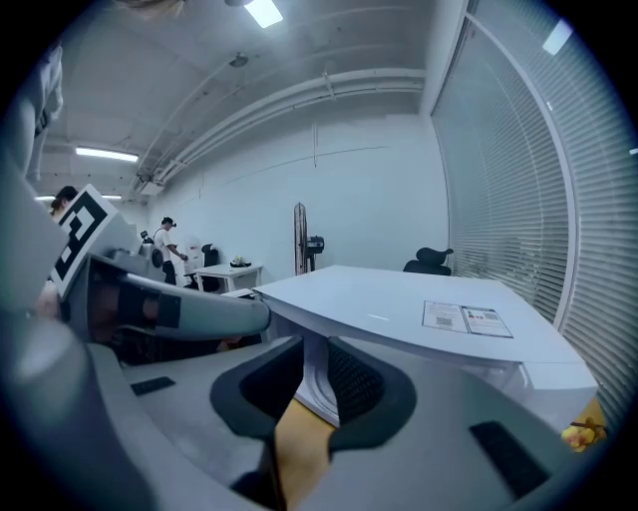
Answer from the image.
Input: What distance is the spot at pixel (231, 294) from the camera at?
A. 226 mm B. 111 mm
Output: A. 226 mm
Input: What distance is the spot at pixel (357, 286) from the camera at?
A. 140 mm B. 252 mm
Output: B. 252 mm
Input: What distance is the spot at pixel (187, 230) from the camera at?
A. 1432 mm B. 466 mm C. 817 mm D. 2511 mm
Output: D. 2511 mm
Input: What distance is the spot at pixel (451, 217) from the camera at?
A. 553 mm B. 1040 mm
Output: B. 1040 mm
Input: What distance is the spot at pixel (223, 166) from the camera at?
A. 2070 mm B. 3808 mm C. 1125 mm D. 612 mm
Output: A. 2070 mm
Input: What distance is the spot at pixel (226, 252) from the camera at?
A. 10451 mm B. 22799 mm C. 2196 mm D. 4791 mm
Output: C. 2196 mm
